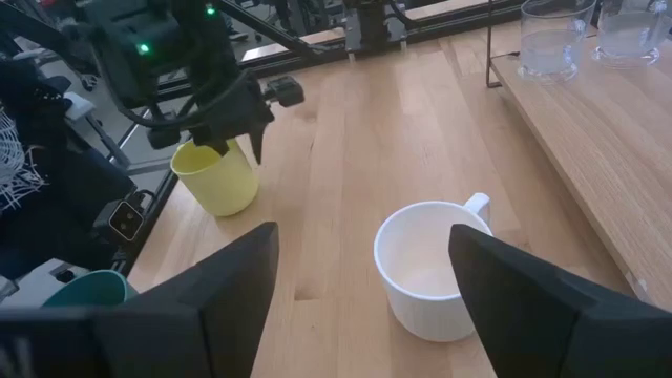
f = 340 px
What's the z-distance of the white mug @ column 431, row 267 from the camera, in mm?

308 mm.

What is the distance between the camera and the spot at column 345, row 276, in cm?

35.2 cm.

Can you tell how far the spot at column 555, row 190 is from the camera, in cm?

35.8 cm.

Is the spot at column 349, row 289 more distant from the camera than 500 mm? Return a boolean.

False

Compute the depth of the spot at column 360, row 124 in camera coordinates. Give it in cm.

53.7 cm.

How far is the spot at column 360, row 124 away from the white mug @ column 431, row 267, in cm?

29.0 cm.

